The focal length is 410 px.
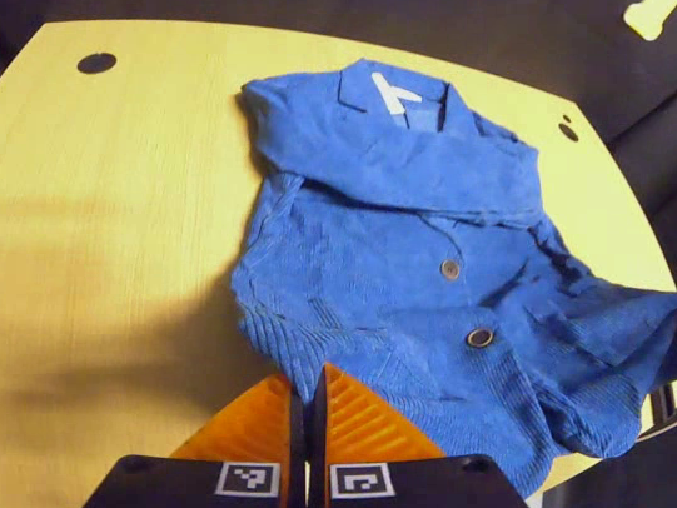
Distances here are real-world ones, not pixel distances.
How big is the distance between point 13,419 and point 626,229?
877 millimetres

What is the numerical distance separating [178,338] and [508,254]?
0.359 m

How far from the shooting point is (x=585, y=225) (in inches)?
21.16

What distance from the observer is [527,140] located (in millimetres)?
594

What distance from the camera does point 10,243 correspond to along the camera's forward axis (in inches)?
10.93

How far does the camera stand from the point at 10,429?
206 mm

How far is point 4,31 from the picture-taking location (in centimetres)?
38.2

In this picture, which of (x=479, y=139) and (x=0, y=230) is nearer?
(x=0, y=230)

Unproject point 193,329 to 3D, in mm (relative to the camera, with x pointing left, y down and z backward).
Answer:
(115, 70, -301)

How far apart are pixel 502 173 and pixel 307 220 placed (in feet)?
0.927

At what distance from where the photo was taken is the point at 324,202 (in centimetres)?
38.8

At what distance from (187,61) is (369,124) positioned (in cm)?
26.8

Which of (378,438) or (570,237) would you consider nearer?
(378,438)

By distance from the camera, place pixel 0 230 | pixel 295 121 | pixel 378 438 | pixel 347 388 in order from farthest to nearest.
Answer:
pixel 295 121, pixel 0 230, pixel 347 388, pixel 378 438

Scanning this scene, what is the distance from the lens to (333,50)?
562mm

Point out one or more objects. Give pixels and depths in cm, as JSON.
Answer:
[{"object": "garment", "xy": [407, 274], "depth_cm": 37.6}, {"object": "bench", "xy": [56, 249], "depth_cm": 29.2}]

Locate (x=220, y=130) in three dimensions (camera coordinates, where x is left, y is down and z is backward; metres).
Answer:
(0.130, -0.156, -0.414)

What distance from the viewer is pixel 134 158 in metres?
0.361
